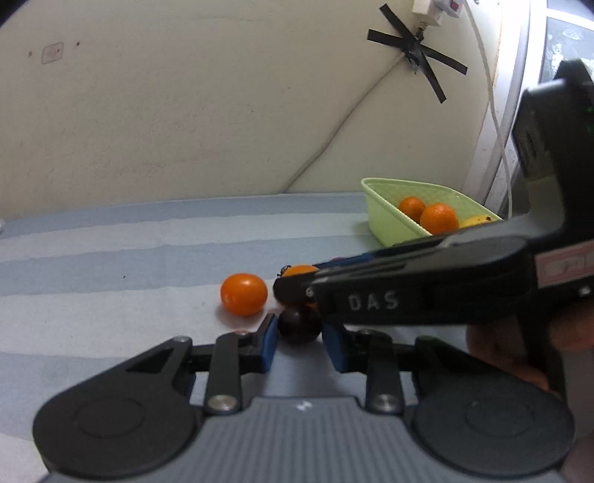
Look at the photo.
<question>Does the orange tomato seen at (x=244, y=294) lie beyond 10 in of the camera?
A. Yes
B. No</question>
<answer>B</answer>
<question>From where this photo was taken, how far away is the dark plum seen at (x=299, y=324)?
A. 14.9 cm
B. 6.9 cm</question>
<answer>A</answer>
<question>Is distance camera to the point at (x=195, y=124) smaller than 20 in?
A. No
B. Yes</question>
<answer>B</answer>
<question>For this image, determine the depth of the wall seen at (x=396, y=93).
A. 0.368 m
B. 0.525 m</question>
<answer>A</answer>
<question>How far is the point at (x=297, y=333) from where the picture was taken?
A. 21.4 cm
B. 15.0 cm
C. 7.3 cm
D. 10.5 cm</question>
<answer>B</answer>
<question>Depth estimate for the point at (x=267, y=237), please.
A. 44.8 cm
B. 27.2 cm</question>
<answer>B</answer>
